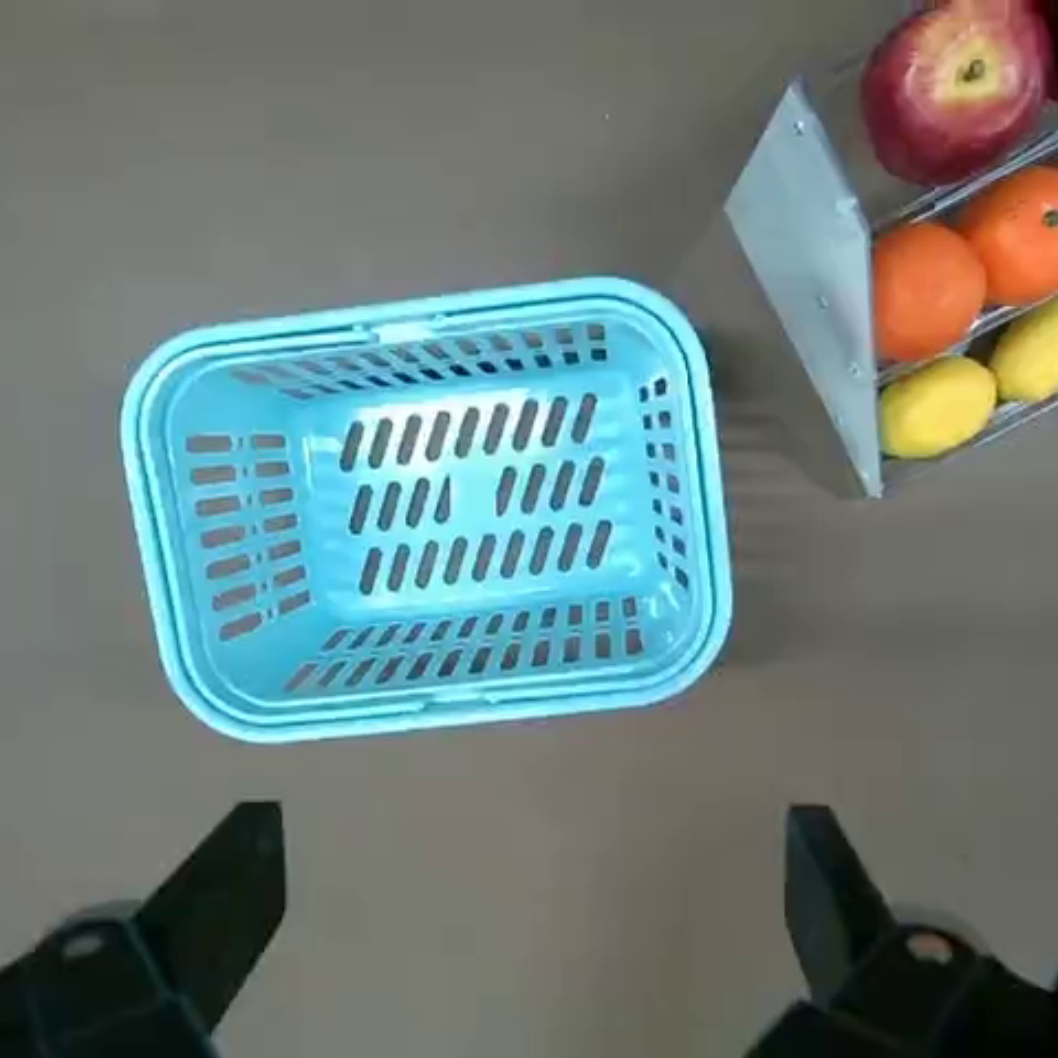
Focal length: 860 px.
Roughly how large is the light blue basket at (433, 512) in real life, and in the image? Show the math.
Real size ≈ 31.8 cm
Opposite edges: (142, 550), (720, 478)
Size in pixels = √((720 − 142)² + (550 − 478)²) = 582 px
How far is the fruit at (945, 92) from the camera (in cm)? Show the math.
Real size ≈ 7.6 cm
Opposite edges: (862, 92), (1045, 92)
Size in pixels = 1045 − 862 = 183 px
Distance = focal length × real size ÷ size in pixels = 860 × 7.6 ÷ 183 = 35.7 cm
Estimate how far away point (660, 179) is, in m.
0.61
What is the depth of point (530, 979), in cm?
68.8
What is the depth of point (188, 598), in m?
0.48
